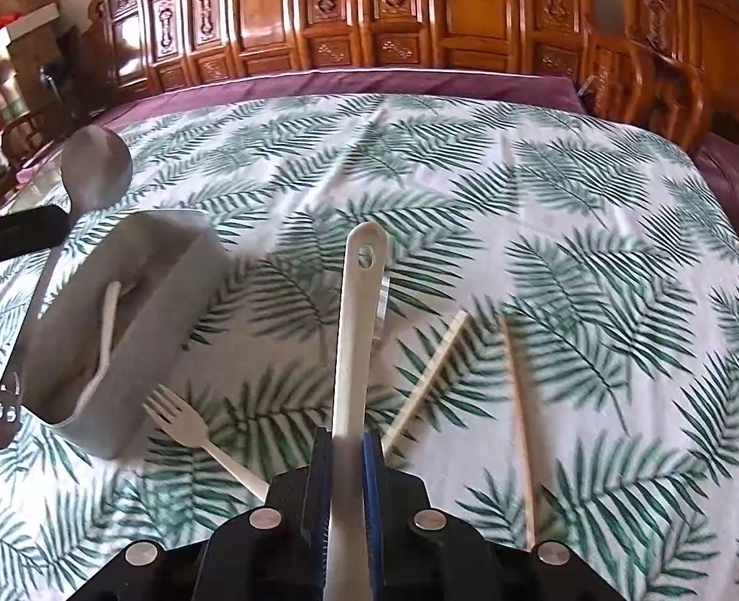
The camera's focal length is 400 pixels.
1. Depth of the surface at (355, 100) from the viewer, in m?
0.587 m
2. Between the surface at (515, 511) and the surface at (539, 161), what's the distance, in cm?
38.4 cm
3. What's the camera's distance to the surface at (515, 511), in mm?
185 mm
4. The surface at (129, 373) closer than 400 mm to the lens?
yes
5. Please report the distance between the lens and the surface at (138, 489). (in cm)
20.6 cm
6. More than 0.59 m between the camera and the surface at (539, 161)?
no
